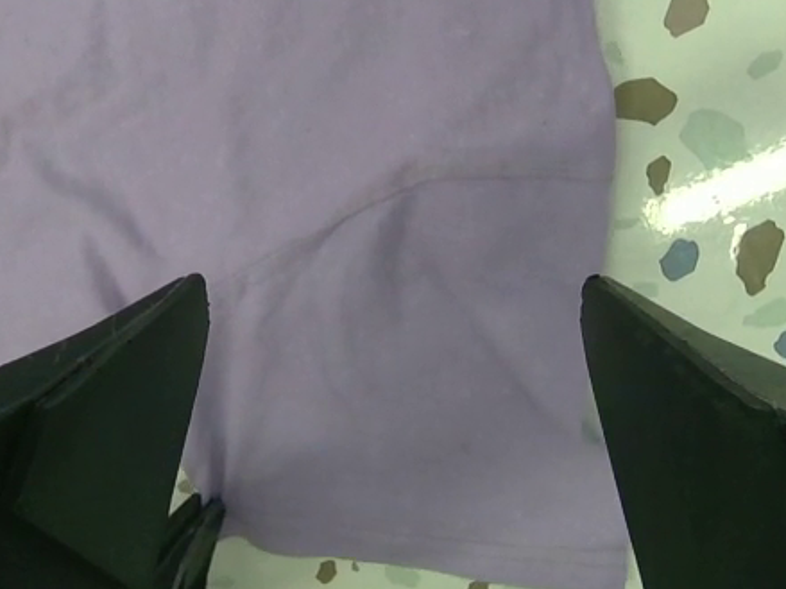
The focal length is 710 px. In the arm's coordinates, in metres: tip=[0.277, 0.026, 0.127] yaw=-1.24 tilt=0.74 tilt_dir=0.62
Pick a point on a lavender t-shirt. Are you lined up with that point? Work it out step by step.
Lavender t-shirt: at (251, 29)
Spot straight below the gripper: (475, 205)
Error right in the picture ≈ -0.084 m
Error up in the picture ≈ 0.065 m
Picture right, in the arm's axes = (cos(yaw), sin(yaw)) = (cos(-1.24), sin(-1.24)) = (0.325, -0.946)
Picture up, in the arm's axes = (-sin(yaw), cos(yaw)) = (0.946, 0.325)
Move = error right * picture right + error up * picture up = -0.084 * (0.325, -0.946) + 0.065 * (0.946, 0.325) = (0.034, 0.101) m
Target = tip + move = (0.277, 0.026) + (0.034, 0.101) = (0.311, 0.127) m
Length of the move = sqrt(0.034^2 + 0.101^2) = 0.107 m
Lined up (within 0.02 m)? 0.107 >= 0.02, so no
